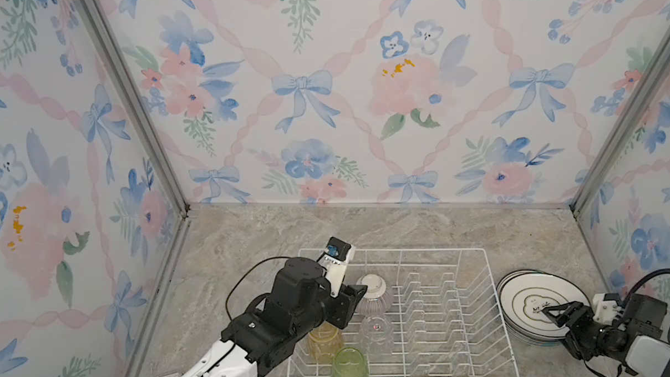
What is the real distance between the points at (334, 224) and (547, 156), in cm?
61.8
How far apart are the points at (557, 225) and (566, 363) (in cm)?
42.8
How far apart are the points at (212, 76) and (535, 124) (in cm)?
80.0
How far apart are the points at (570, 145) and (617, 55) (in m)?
0.239
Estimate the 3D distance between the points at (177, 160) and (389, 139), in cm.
58.5
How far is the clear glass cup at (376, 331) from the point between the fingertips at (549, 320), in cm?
39.8
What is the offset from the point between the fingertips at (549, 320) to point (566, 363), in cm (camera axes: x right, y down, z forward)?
3.8, 9.7, 0.1
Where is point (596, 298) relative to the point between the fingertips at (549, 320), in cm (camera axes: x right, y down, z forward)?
7.9, -5.5, -4.4
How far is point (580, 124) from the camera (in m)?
1.058
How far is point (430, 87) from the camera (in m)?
0.984
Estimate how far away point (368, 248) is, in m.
1.132
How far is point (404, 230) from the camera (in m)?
1.177
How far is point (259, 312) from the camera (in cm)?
60.6
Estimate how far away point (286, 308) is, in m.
0.575
